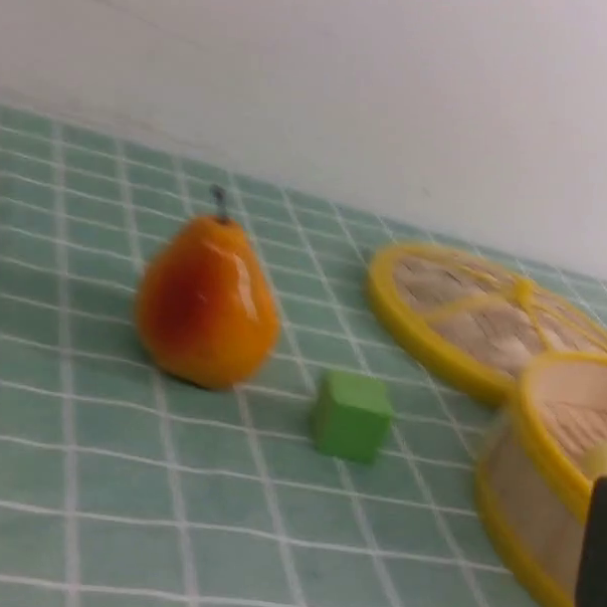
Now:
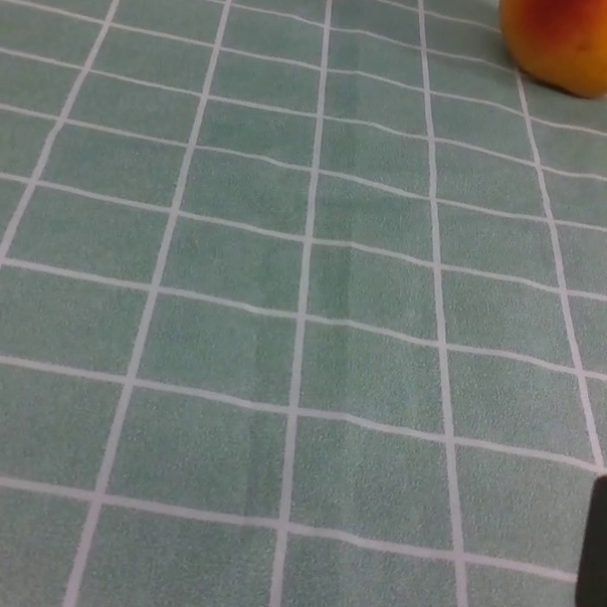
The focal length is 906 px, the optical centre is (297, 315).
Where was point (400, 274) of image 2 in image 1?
[32, 605]
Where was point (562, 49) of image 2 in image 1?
[187, 355]
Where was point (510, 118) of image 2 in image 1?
[146, 418]
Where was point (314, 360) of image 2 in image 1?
out of view
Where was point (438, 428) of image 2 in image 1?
out of view
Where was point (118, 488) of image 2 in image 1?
out of view
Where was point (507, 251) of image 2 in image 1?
[139, 563]
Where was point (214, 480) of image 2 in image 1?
out of view
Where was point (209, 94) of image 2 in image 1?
out of view
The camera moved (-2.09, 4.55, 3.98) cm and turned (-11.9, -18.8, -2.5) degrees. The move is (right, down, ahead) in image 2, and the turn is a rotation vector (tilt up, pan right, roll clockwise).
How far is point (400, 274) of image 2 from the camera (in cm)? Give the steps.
In image 1: (32, 605)
Lens distortion: small
Corrected for the turn = (32, 605) rotated by (11.9, 18.8, 2.5) degrees = (334, 395)
Disparity in y = 395 - 274 = 121 px
Pixels from centre = 395 - 315 = 80 px
Depth = (focal length · move down - pixels from centre · move ahead) / disparity = (906 · 4.55 - 80 · 3.98) / 121 = (4122.3 - 318.4) / 121 = 3803.9 / 121 = 31.4 cm
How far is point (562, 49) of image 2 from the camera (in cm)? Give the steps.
In image 1: (187, 355)
Lens distortion: small
Corrected for the turn = (187, 355) rotated by (11.9, 18.8, 2.5) degrees = (492, 165)
Disparity in y = 165 - 49 = 116 px
Pixels from centre = 165 - 315 = -150 px
Depth = (focal length · move down - pixels from centre · move ahead) / disparity = (906 · 4.55 - (-150) · 3.98) / 116 = (4122.3 - (-597)) / 116 = 4719.3 / 116 = 40.7 cm
